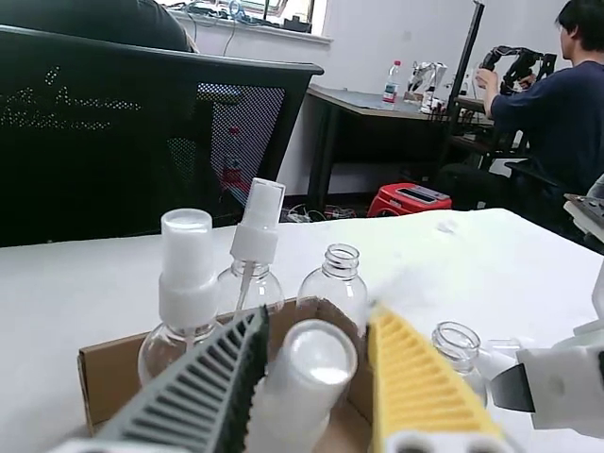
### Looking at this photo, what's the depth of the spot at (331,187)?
Around 2.36 m.

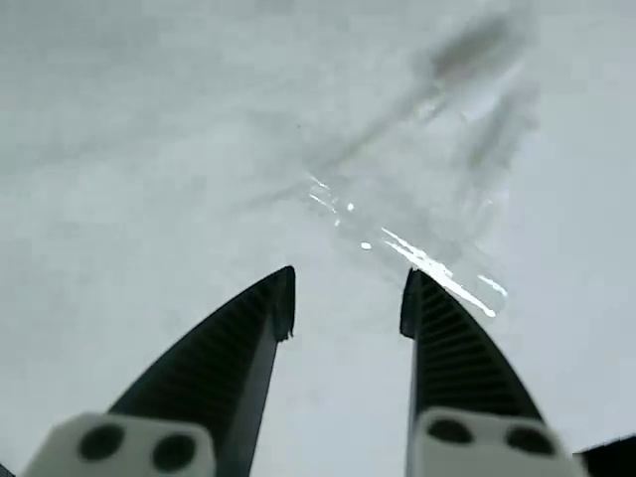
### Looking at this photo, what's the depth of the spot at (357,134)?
Around 0.21 m.

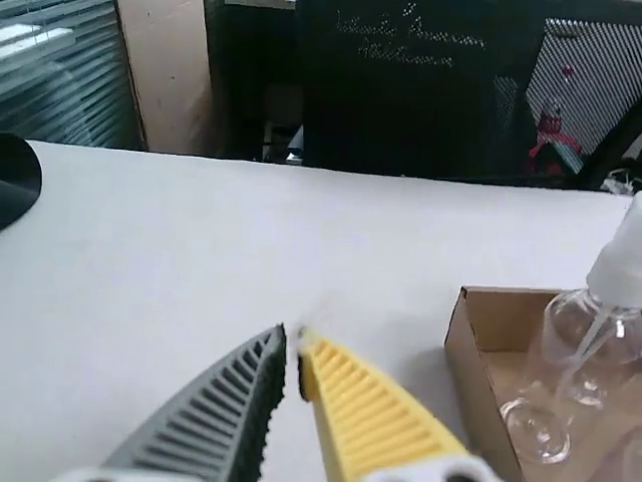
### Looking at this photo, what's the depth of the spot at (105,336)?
Around 0.27 m.

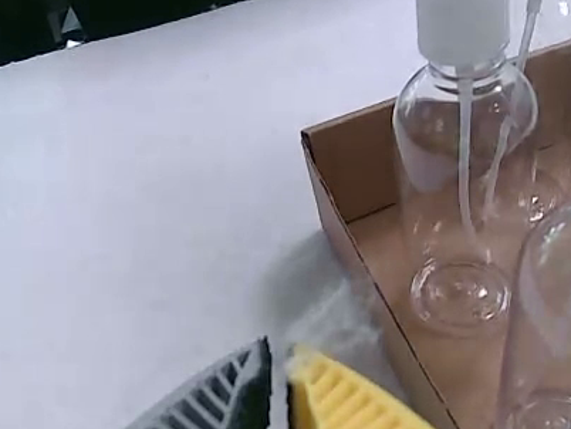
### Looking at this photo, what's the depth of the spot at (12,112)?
Around 0.37 m.

